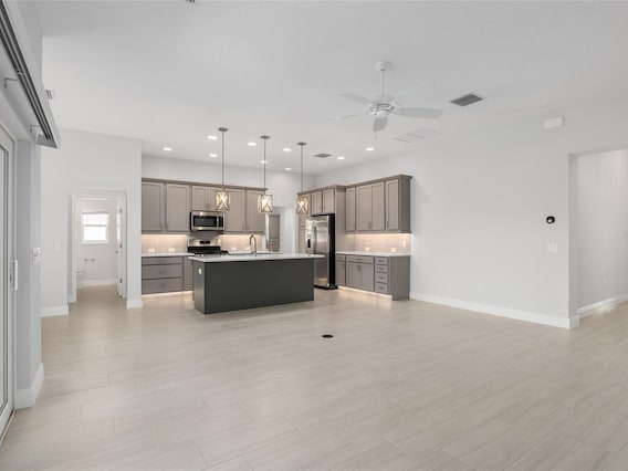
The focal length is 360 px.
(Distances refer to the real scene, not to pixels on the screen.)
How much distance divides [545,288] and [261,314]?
4.31 meters

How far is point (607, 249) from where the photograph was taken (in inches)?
264

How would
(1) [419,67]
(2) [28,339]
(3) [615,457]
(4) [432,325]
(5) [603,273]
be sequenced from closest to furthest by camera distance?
1. (3) [615,457]
2. (2) [28,339]
3. (1) [419,67]
4. (4) [432,325]
5. (5) [603,273]

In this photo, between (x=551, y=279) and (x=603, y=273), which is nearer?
(x=551, y=279)

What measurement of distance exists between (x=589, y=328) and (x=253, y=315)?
4.84 m

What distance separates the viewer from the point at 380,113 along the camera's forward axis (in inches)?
151

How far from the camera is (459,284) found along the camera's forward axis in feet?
21.3

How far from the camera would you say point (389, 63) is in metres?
3.71

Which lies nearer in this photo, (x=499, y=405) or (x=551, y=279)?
(x=499, y=405)

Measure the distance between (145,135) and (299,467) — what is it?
6.06 m

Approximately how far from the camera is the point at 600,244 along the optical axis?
6.49 m

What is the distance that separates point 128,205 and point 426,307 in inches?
222

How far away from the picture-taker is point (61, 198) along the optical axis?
5872 mm

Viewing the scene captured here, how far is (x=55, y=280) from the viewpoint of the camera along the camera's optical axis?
18.9ft

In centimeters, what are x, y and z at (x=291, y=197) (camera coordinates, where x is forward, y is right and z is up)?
(1004, -64, 107)

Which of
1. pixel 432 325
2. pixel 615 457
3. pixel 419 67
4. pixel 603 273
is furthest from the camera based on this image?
pixel 603 273

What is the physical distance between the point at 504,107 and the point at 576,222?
196 cm

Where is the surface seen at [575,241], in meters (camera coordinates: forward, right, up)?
(5.17, 3.73, -0.09)

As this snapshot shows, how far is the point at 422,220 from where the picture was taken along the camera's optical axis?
285 inches

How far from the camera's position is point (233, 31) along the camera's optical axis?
3.14 m

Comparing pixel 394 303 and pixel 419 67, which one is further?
pixel 394 303

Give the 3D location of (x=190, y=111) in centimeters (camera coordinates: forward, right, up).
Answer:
(512, -177, 178)

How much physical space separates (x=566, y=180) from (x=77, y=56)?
6.16 m
